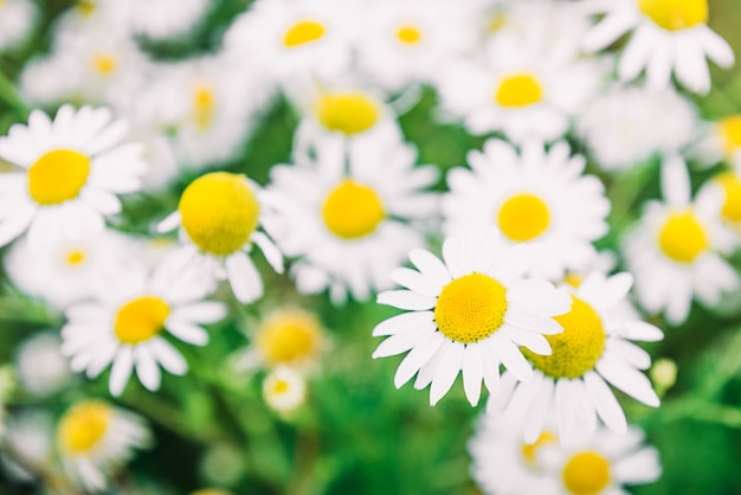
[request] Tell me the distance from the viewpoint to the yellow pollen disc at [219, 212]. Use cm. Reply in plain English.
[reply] The yellow pollen disc at [219, 212] sits 16 cm from the camera.
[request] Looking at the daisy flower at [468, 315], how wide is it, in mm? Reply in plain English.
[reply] The width of the daisy flower at [468, 315] is 21 mm.
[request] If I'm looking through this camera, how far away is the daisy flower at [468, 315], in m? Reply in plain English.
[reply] Measured from the camera, the daisy flower at [468, 315] is 0.14 m away.
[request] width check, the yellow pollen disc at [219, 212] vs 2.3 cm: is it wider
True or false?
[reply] false
